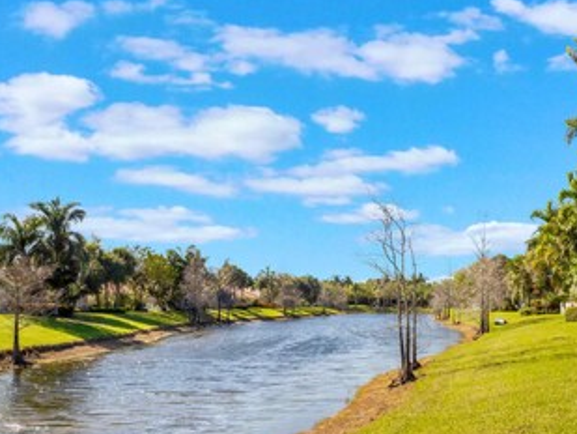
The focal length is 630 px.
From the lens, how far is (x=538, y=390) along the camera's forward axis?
1590 cm

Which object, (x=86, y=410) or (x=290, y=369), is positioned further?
(x=290, y=369)

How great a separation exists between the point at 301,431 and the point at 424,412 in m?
4.80

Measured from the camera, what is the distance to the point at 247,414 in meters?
23.1

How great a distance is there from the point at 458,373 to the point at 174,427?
10804 millimetres

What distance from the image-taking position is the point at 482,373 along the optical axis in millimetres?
21620

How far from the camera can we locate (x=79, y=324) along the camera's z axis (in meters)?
58.9

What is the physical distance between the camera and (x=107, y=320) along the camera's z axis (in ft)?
216

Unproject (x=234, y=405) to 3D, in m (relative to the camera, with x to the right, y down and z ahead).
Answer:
(-2.23, 7.82, 25.33)

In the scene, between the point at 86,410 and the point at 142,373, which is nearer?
the point at 86,410

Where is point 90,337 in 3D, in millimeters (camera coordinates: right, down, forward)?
(-17107, 10652, 54541)

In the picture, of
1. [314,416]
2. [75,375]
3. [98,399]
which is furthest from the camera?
[75,375]

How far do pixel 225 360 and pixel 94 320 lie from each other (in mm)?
25610

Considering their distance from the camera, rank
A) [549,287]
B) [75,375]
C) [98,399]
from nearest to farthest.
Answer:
[98,399], [75,375], [549,287]

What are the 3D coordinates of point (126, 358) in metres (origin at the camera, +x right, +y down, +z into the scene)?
(-11.89, 10.50, 45.83)

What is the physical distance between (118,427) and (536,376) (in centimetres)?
1388

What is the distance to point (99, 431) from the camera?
20.6 meters

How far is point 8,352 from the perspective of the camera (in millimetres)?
39737

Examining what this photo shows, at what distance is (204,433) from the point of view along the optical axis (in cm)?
2013

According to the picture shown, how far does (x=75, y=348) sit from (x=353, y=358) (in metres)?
21.8

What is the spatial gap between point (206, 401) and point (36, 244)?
4248cm

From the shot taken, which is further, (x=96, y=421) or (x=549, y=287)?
(x=549, y=287)

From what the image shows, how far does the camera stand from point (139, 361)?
142 ft
